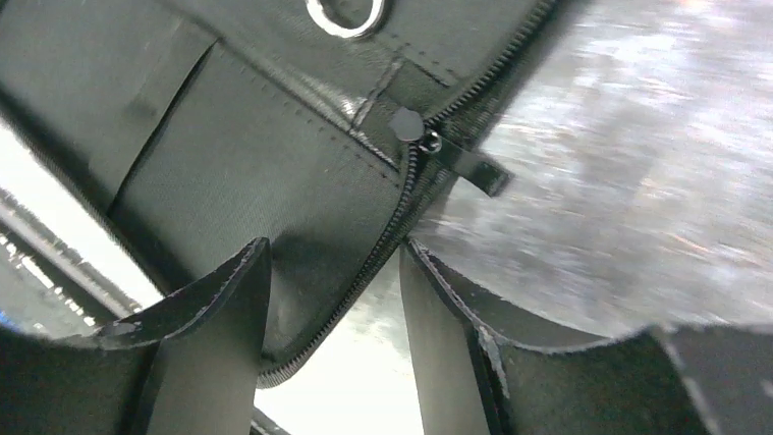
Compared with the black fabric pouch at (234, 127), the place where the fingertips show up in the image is lower.
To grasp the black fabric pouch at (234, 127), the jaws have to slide left.
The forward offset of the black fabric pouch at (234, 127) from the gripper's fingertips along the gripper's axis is 50 millimeters.
